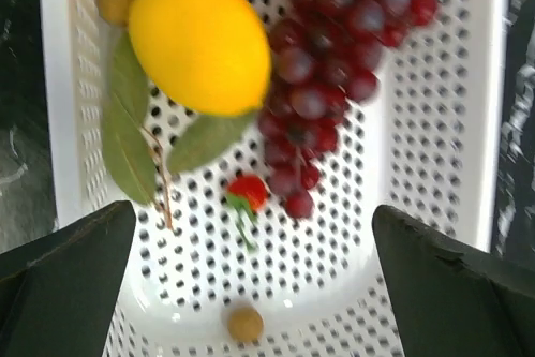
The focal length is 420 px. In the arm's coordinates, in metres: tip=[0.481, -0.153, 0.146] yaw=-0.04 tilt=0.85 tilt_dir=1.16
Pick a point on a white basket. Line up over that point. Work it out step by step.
White basket: at (418, 149)
Spot straight below the gripper: (178, 174)
Error right in the picture ≈ 0.159 m
Error up in the picture ≈ 0.016 m
Picture right, in the arm's axes = (cos(yaw), sin(yaw)) = (cos(-0.04), sin(-0.04)) = (0.999, -0.040)
Picture up, in the arm's axes = (-sin(yaw), cos(yaw)) = (0.040, 0.999)
Move = error right × picture right + error up × picture up = 0.159 × (0.999, -0.040) + 0.016 × (0.040, 0.999) = (0.159, 0.010) m
Target = tip + move = (0.481, -0.153) + (0.159, 0.010) = (0.640, -0.143) m
Distance to move = √(0.159² + 0.010²) = 0.159 m
Lined up to begin with (within 0.02 m)? 0.159 ≥ 0.02, so no
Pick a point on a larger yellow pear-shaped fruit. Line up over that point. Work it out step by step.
Larger yellow pear-shaped fruit: at (198, 39)
Spot straight below the gripper: (178, 174)
Error right in the picture ≈ -0.002 m
Error up in the picture ≈ 0.073 m
Picture right, in the arm's axes = (cos(yaw), sin(yaw)) = (cos(-0.04), sin(-0.04)) = (0.999, -0.040)
Picture up, in the arm's axes = (-sin(yaw), cos(yaw)) = (0.040, 0.999)
Move = error right × picture right + error up × picture up = -0.002 × (0.999, -0.040) + 0.073 × (0.040, 0.999) = (0.001, 0.073) m
Target = tip + move = (0.481, -0.153) + (0.001, 0.073) = (0.482, -0.080) m
Distance to move = √(0.001² + 0.073²) = 0.073 m
Lined up to begin with (within 0.02 m)? 0.073 ≥ 0.02, so no
